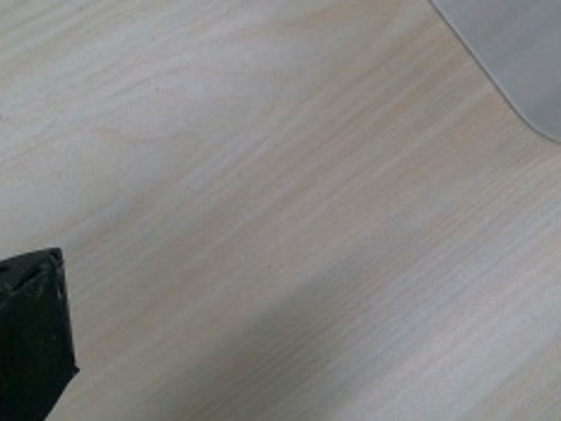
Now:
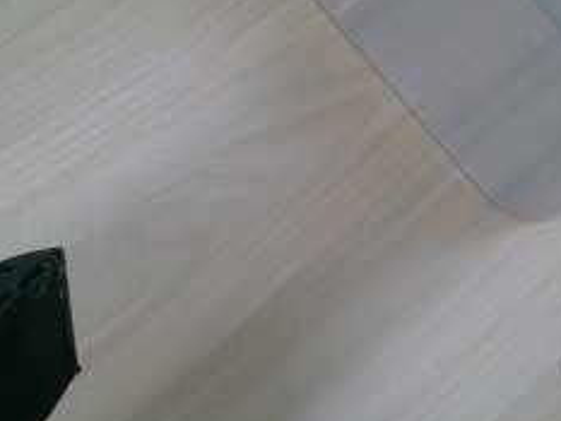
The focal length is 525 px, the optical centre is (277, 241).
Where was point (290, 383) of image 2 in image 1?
[284, 312]
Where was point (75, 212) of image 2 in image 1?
[39, 100]
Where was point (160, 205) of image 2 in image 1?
[141, 98]
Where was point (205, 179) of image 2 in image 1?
[196, 72]
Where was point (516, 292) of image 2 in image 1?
[547, 225]
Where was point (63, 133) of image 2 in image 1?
[29, 7]
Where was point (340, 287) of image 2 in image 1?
[348, 206]
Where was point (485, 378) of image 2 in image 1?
[507, 319]
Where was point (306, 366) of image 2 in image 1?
[304, 294]
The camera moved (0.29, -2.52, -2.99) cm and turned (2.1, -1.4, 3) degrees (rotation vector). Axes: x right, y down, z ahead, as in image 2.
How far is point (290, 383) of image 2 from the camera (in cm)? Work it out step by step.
In image 1: (284, 312)
Lens distortion: small
With the camera's turn undone = (284, 312) rotated by (-2.1, 1.4, -3) degrees = (301, 331)
Disparity in y = 331 − 383 = -52 px
Pixels from centre = 331 − 241 = 90 px
Depth = (focal length × move down − pixels from centre × move ahead) / disparity = (525 × (-2.52) − 90 × (-2.99)) / (-52) = (-1323 − (-269.1)) / (-52) = -1053.9 / (-52) = 20.3 cm
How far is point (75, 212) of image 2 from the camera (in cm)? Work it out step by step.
In image 1: (39, 100)
Lens distortion: small
With the camera's turn undone = (39, 100) rotated by (-2.1, 1.4, -3) degrees = (50, 134)
Disparity in y = 134 − 212 = -78 px
Pixels from centre = 134 − 241 = -107 px
Depth = (focal length × move down − pixels from centre × move ahead) / disparity = (525 × (-2.52) − (-107) × (-2.99)) / (-78) = (-1323 − 319.93) / (-78) = -1642.93 / (-78) = 21.1 cm
